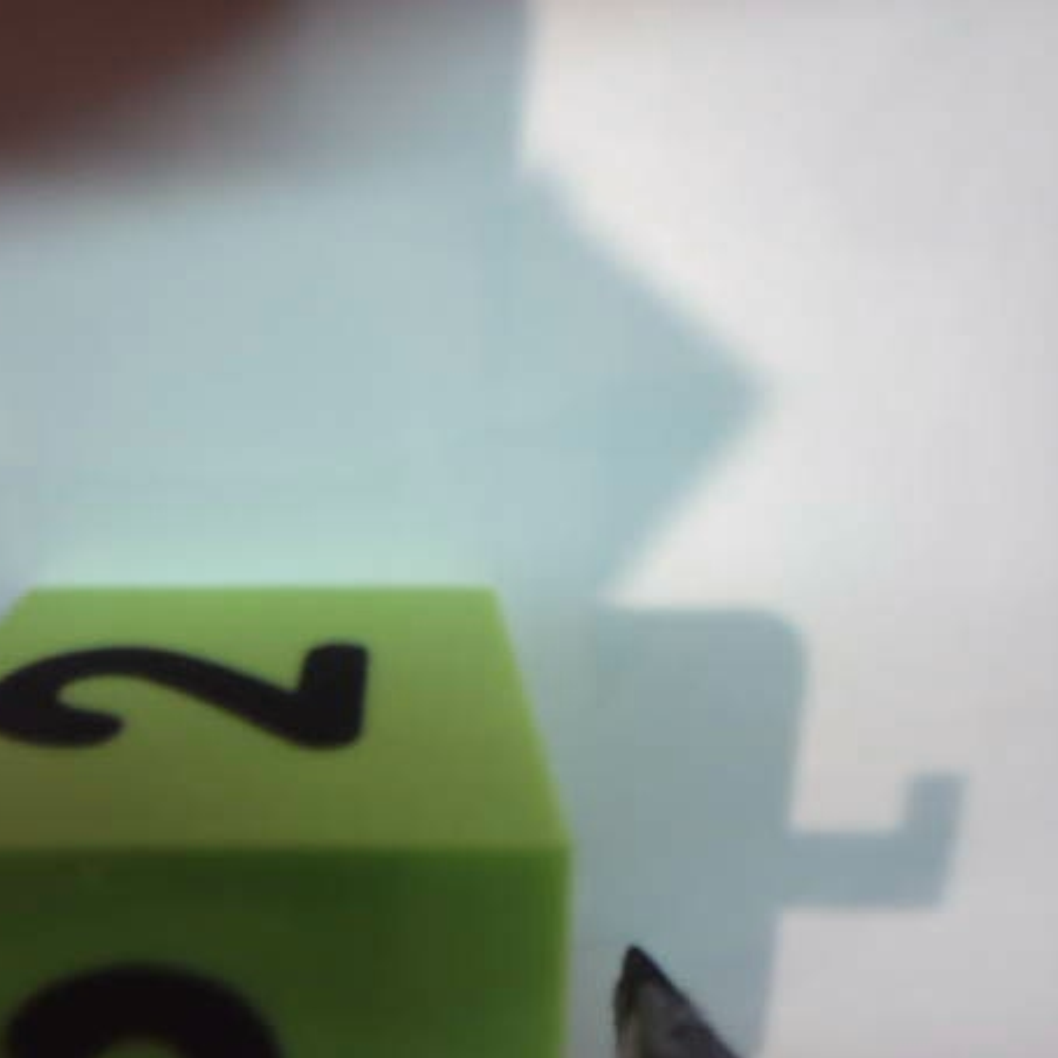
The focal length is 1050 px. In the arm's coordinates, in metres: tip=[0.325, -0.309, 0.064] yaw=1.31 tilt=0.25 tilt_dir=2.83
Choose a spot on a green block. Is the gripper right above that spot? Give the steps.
Green block: pixel (203, 851)
Going straight down, the gripper lands at: (310, 829)
Gap right in the image ≈ -0.004 m
Gap up in the image ≈ 0.026 m, after correcting for the viewing angle (in raw pixels, the point is below the landing spot)
Image right, in the arm's axes = (cos(yaw), sin(yaw)) = (cos(1.31), sin(1.31)) = (0.258, 0.966)
Image up, in the arm's axes = (-sin(yaw), cos(yaw)) = (-0.966, 0.258)
Move = gap right × image right + gap up × image up = -0.004 × (0.258, 0.966) + 0.026 × (-0.966, 0.258) = (-0.026, 0.003) m
Goal = tip + move = (0.325, -0.309) + (-0.026, 0.003) = (0.299, -0.306) m
Distance to move = √((-0.026)² + 0.003²) = 0.026 m
Lined up (within 0.02 m)? 0.026 ≥ 0.02, so no
